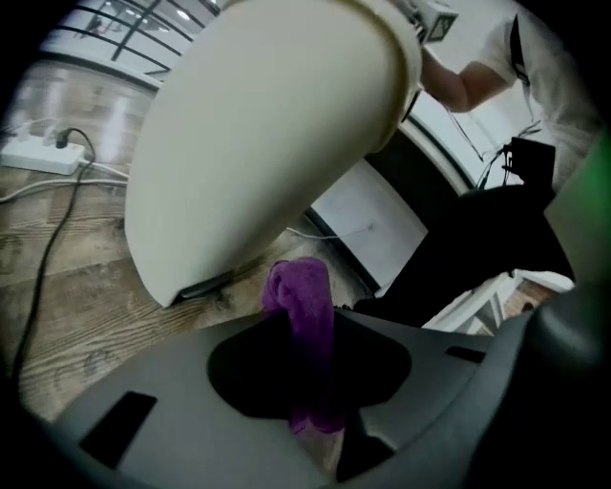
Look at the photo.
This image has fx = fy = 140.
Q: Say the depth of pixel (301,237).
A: ~85.3 cm.
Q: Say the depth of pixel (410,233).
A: ~108.5 cm.
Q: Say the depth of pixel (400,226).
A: ~110.4 cm.
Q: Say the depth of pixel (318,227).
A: ~132.0 cm.
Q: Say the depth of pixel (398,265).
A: ~114.7 cm.
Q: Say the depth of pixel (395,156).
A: ~66.0 cm.
